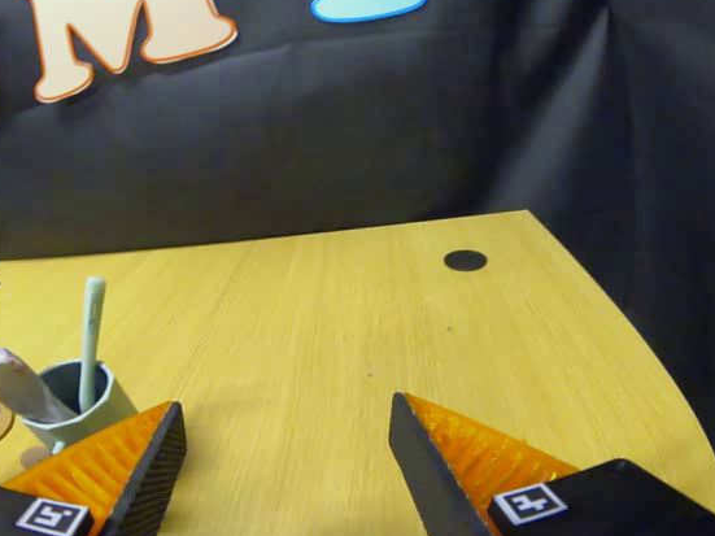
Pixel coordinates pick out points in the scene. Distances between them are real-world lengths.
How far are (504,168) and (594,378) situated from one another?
457 millimetres

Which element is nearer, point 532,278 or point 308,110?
point 532,278

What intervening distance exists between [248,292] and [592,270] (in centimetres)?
65.6

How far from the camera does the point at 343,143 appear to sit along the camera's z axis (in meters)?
0.598

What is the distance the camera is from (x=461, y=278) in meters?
0.443

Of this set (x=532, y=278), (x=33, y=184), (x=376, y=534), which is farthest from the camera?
(x=33, y=184)

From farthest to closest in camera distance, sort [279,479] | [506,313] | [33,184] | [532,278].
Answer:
[33,184], [532,278], [506,313], [279,479]

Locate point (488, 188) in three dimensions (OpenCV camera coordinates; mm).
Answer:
(221, -142, 654)

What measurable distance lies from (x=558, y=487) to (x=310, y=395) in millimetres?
252

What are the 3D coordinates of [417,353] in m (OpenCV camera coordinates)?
(0.052, 0.082, 0.342)

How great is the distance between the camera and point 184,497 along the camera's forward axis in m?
0.220

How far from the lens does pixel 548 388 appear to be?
281 mm

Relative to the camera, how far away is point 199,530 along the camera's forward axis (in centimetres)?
19.7

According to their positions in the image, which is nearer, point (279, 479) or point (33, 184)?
point (279, 479)

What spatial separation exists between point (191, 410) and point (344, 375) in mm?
128

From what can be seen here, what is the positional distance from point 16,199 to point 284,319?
636 millimetres

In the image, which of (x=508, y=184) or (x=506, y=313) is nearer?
(x=506, y=313)

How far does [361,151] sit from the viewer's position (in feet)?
1.988

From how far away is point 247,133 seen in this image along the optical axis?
57.9 centimetres

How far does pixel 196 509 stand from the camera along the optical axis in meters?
0.213

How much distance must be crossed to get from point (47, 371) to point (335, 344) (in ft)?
0.785

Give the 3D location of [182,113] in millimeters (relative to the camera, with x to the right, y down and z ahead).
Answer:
(-263, -269, 555)

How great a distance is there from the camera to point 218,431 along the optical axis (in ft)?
0.912
